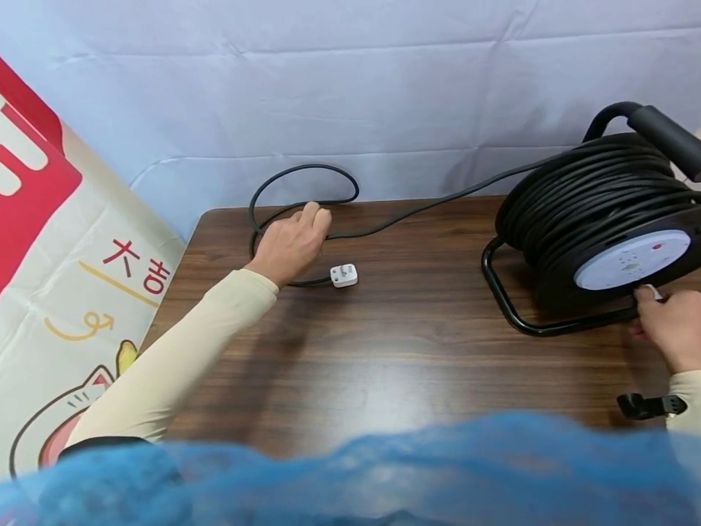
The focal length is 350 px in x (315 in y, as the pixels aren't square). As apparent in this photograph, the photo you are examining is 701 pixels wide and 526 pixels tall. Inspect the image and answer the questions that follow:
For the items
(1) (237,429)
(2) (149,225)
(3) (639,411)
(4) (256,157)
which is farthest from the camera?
(2) (149,225)

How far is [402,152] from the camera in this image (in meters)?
0.625

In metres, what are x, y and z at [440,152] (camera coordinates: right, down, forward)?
(0.161, -0.220, 0.617)

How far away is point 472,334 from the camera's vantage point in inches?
21.46

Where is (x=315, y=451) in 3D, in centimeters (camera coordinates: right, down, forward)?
(-4.7, 28.7, 48.2)

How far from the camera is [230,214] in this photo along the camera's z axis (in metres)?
0.864

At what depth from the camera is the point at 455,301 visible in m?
0.588

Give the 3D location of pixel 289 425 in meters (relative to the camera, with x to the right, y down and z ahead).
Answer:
(-0.088, 0.262, 0.509)

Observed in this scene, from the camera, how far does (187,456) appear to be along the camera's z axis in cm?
50.1

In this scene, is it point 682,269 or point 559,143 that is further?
point 559,143

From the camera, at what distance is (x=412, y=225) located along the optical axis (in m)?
0.714

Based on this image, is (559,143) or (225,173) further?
(225,173)

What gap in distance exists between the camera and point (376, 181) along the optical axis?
68.5 centimetres

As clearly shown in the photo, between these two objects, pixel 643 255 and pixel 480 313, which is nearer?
pixel 643 255

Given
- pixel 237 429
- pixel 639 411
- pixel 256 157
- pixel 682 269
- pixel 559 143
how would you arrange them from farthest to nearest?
pixel 256 157
pixel 559 143
pixel 237 429
pixel 682 269
pixel 639 411

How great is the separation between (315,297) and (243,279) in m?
0.217

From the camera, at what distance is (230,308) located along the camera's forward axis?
41.6 cm

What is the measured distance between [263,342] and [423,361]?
272 mm

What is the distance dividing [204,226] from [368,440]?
0.640m

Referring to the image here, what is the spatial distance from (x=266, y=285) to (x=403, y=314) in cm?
25.3

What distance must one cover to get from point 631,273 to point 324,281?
1.518ft

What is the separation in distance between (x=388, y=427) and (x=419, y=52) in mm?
567

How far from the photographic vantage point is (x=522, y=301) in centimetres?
55.5
